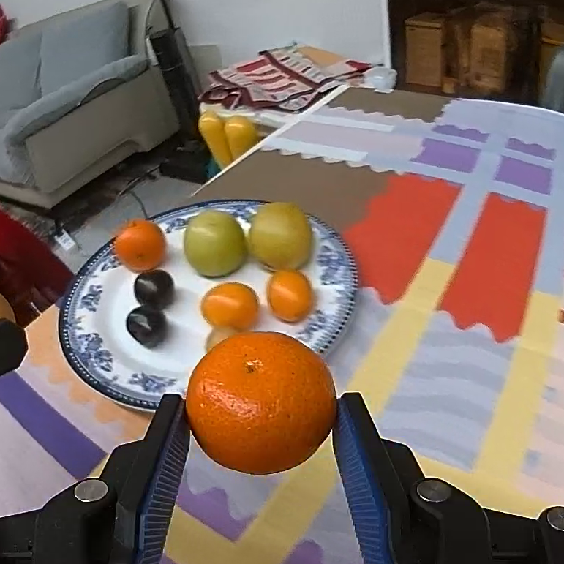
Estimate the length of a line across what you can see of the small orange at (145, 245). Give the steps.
True size ≈ 4.2 cm
Opposite edges: (113, 245), (166, 245)
Apparent size = 166 - 113 = 53 px
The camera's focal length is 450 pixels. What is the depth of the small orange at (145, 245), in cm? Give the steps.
Distance = focal length × true size / apparent size = 450 × 4.2 / 53 = 35.7 cm
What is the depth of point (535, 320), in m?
0.263
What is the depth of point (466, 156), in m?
0.437
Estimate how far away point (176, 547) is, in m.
0.194
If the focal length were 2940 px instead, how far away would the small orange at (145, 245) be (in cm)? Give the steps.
Distance = focal length × true size / apparent size = 2940 × 4.2 / 53 = 233.0 cm
